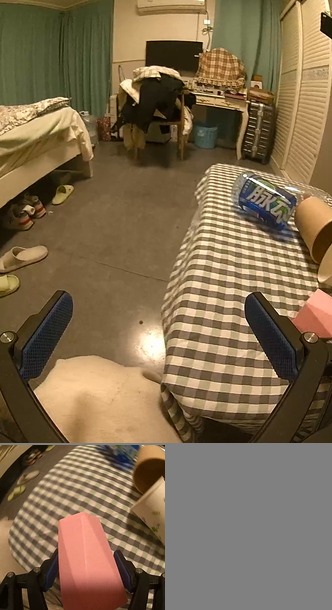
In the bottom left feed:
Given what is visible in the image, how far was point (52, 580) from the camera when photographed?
76 mm

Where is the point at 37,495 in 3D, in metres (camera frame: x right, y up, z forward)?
(-0.089, 0.063, 0.169)

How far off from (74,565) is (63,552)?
0.68 inches

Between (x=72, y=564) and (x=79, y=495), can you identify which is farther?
(x=79, y=495)

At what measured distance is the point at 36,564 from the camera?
136 mm

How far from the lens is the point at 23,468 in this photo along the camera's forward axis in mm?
945

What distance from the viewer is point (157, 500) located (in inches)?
3.10

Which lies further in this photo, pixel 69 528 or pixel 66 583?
pixel 69 528

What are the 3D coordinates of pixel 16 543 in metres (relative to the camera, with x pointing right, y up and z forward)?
(-0.124, -0.029, 0.150)

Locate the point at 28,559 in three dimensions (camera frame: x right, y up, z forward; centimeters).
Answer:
(-9.0, -5.3, 13.9)

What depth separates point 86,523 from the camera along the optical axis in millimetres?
91

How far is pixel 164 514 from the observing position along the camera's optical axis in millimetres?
80

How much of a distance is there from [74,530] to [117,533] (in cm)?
7.3

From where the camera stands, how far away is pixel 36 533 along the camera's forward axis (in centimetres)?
14.9

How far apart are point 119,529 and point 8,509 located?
1.080 metres

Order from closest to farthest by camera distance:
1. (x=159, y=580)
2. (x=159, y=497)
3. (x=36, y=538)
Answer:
(x=159, y=580)
(x=159, y=497)
(x=36, y=538)

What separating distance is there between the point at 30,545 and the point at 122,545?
14.4cm

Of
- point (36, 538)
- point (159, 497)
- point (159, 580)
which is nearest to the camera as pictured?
point (159, 580)

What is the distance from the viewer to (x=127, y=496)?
5.80 inches

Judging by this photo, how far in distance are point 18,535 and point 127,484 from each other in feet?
0.728

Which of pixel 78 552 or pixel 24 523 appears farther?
pixel 24 523

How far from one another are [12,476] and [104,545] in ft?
4.549

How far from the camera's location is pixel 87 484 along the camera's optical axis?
6.33 inches
